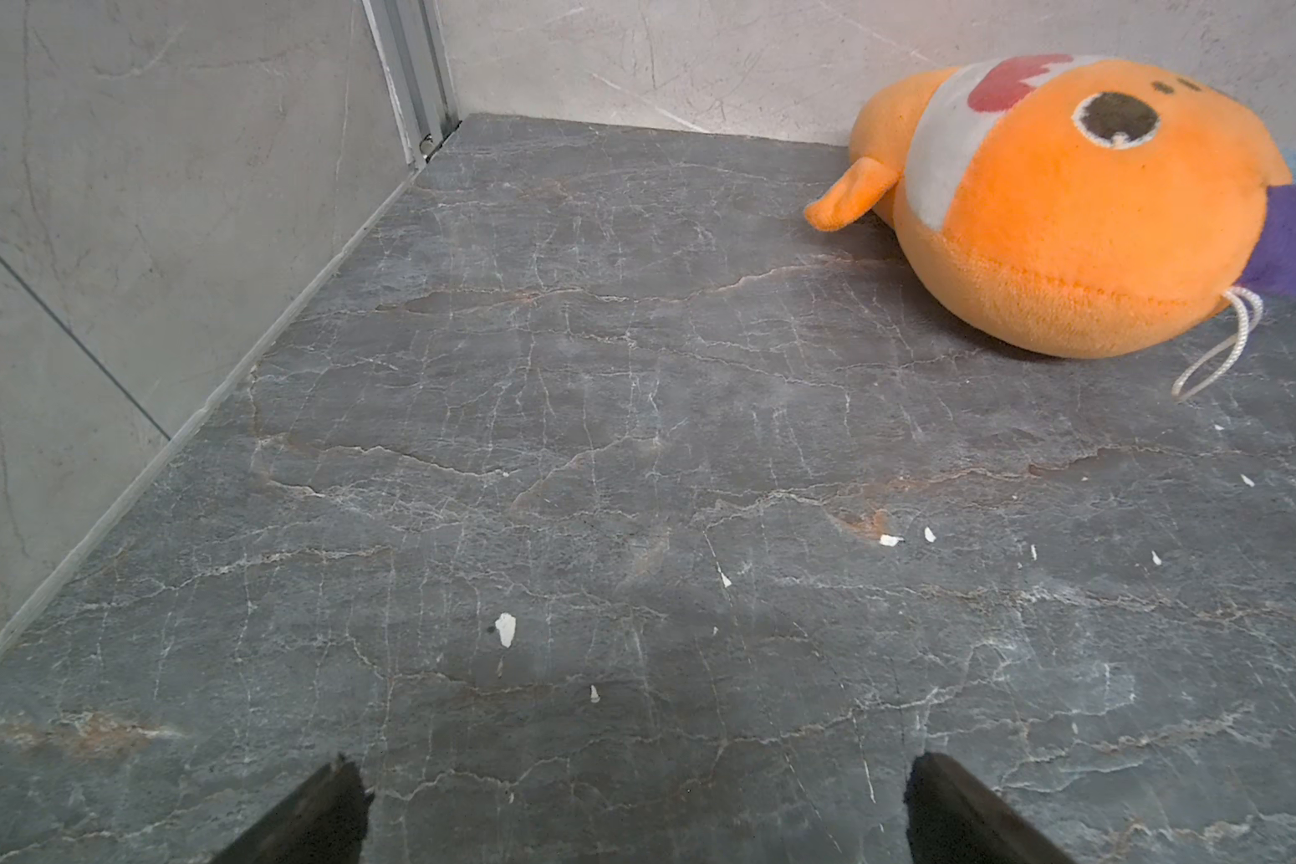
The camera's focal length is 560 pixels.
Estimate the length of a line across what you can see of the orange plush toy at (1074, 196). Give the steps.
True span ≈ 17.0 cm
Endpoints: (883, 90), (1260, 300)
Span in pixels = √((1260 − 883)² + (300 − 90)²) = 432 px
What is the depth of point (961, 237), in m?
0.200
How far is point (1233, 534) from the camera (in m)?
0.190
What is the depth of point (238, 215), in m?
0.298
